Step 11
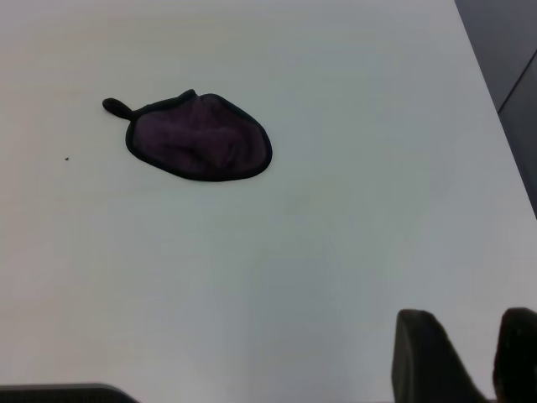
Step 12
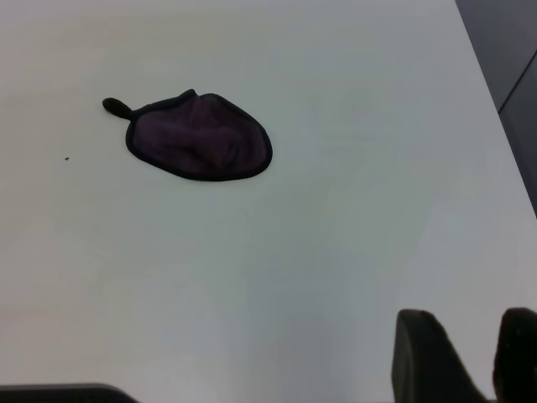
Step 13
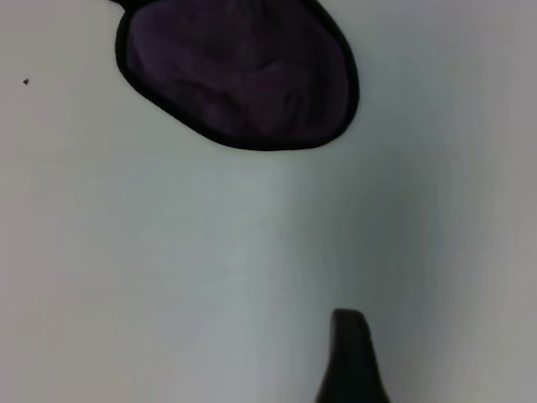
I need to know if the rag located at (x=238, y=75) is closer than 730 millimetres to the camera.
Yes
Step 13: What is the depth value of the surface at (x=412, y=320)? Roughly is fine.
About 355 millimetres
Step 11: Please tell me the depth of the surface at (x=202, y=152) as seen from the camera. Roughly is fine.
About 567 millimetres
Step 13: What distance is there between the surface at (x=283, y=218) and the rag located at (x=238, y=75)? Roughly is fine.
About 101 millimetres
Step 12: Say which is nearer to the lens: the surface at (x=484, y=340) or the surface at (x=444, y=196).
The surface at (x=484, y=340)
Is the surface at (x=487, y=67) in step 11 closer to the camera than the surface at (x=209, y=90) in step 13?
No
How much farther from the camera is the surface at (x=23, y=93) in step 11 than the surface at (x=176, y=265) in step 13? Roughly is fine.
252 millimetres
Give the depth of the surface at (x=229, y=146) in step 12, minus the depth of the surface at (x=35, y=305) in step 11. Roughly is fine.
90 millimetres
